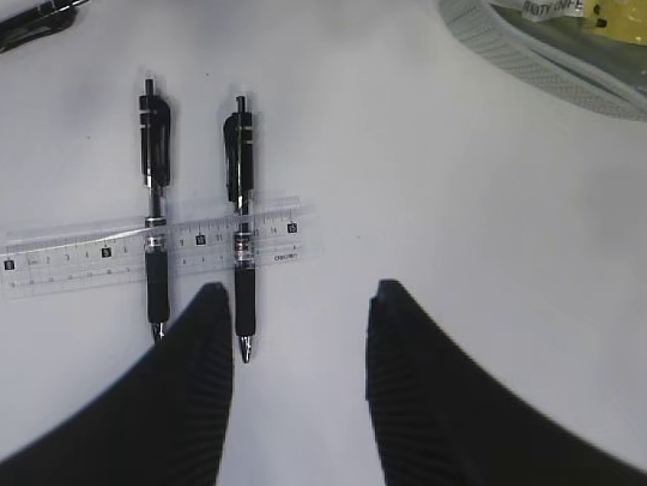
Question: Right or left: which way to slide the gripper toward the ruler?
Answer: Going by the photo, left.

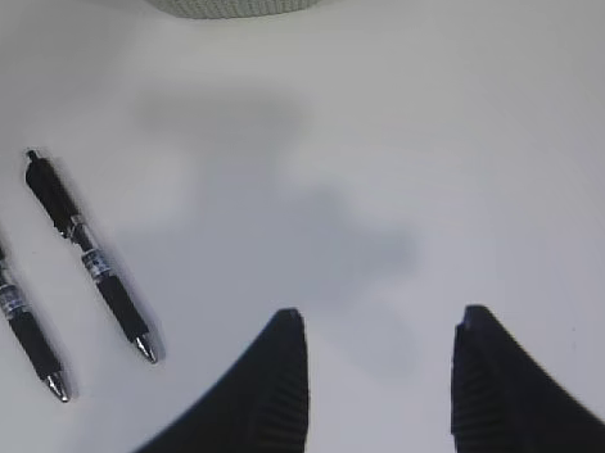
Question: Right or left: which way to slide the gripper toward the black pen located at (x=43, y=180)?
Answer: Going by the photo, left.

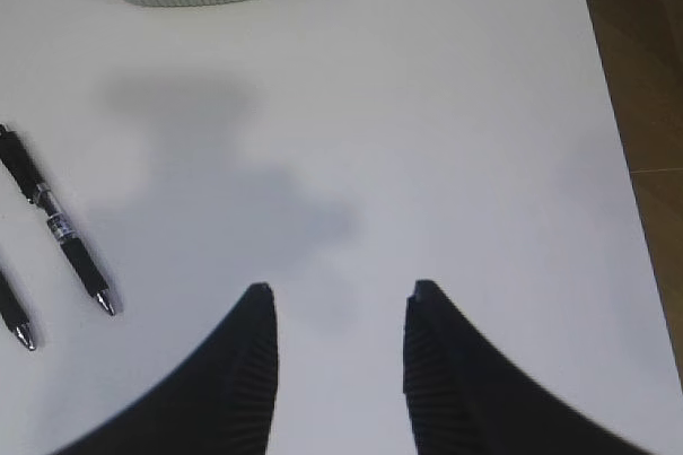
Question: Right or left: which way to slide the gripper toward the black pen located at (x=11, y=151)?
Answer: Going by the photo, left.

